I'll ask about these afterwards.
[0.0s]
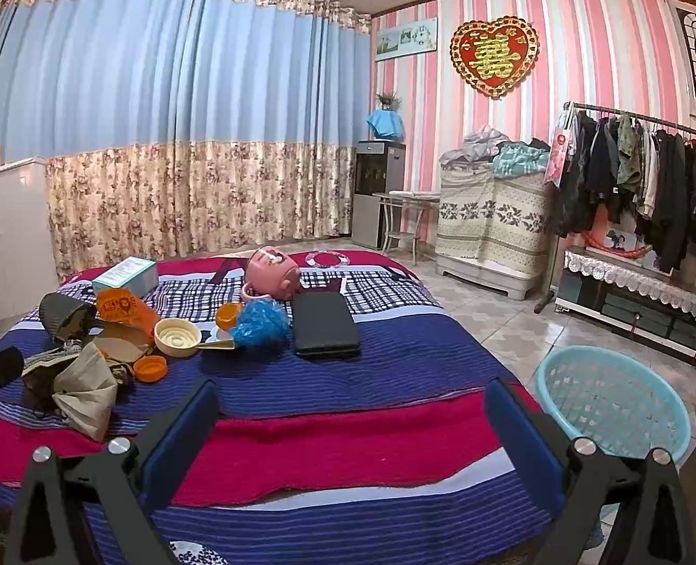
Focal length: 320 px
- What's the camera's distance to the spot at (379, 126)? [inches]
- 108.3 inches
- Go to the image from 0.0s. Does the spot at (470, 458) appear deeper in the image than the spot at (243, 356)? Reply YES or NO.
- NO
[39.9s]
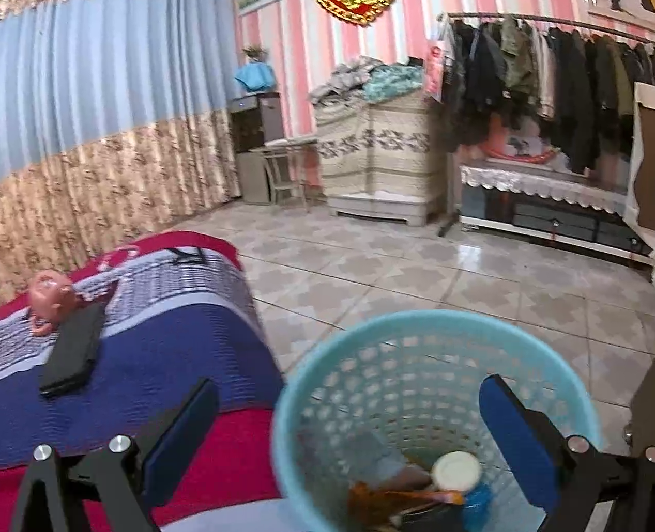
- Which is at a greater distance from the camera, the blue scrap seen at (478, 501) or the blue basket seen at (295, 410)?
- The blue scrap
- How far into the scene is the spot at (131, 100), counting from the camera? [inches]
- 77.8 inches
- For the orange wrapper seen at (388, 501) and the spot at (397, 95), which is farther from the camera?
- The spot at (397, 95)
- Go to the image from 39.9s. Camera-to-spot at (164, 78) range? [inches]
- 83.9 inches
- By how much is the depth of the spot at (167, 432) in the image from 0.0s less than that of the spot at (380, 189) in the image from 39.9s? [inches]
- 73.3 inches
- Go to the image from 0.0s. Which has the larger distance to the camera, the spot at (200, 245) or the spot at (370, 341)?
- The spot at (200, 245)
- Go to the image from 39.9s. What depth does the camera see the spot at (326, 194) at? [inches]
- 86.7 inches
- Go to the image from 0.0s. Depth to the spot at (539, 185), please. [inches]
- 64.6 inches
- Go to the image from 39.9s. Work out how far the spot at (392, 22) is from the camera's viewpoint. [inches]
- 70.1 inches
